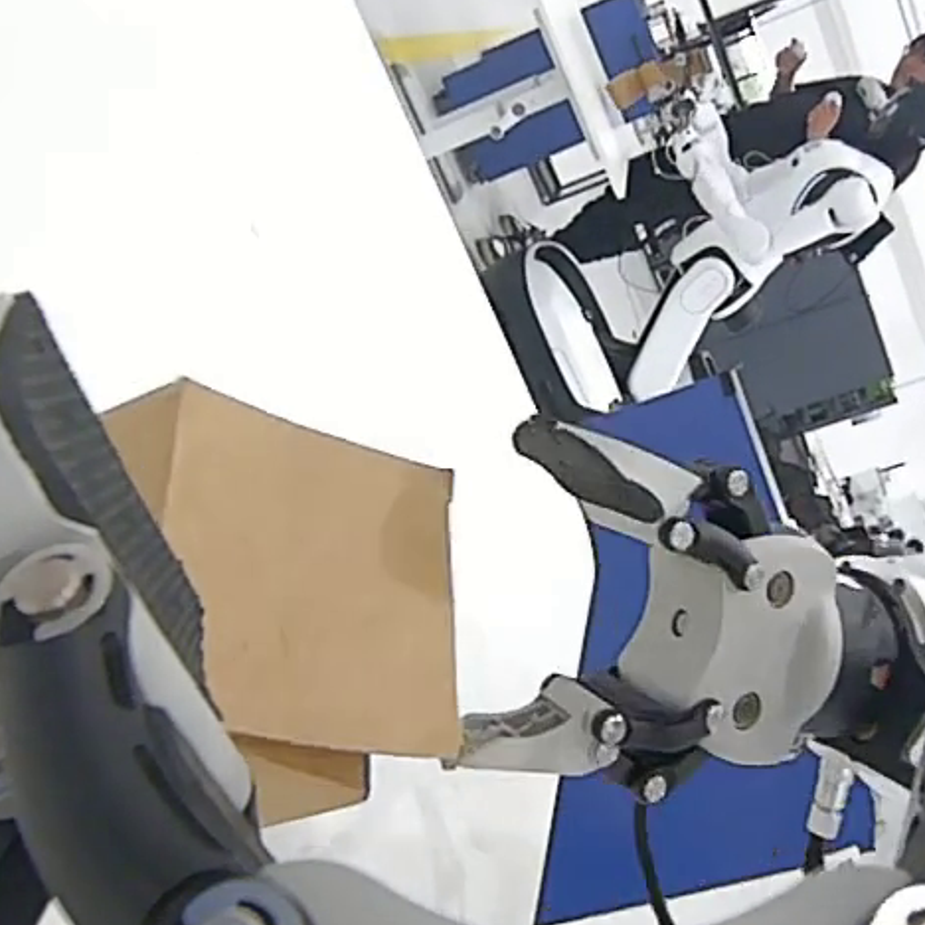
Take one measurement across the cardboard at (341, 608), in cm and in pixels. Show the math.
True size ≈ 8.8 cm
Opposite edges: (263, 411), (398, 753)
Size in the image = √((398 − 263)² + (753 − 411)²) = 368 px
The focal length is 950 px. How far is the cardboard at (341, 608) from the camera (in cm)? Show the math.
Distance from the camera = focal length × true size / size in the image = 950 × 8.8 / 368 = 22.7 cm
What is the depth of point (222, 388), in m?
0.380
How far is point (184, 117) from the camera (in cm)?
42.1
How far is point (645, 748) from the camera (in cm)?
28.5
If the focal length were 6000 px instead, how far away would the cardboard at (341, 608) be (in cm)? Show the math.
Distance from the camera = focal length × true size / size in the image = 6000 × 8.8 / 368 = 143.5 cm
